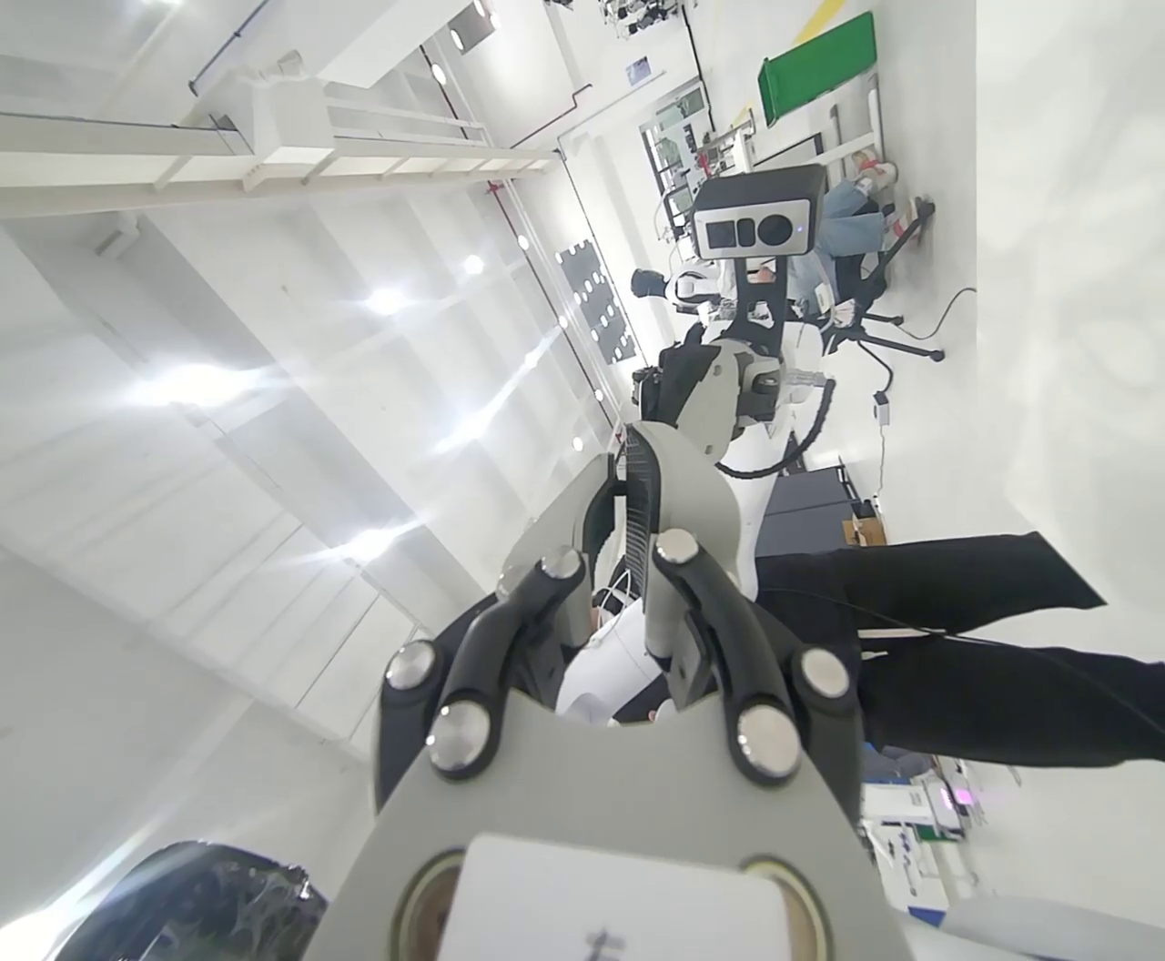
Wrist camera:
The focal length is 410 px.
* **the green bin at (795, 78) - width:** 22 cm.
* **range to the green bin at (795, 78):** 188 cm.
